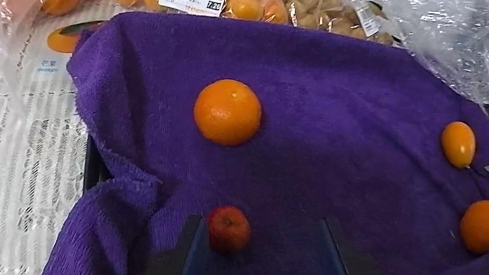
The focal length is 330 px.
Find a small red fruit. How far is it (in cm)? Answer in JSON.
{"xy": [229, 228], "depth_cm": 14.9}
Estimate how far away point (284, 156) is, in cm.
20.8
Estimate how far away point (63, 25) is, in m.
0.23
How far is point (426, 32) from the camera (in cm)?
29.9
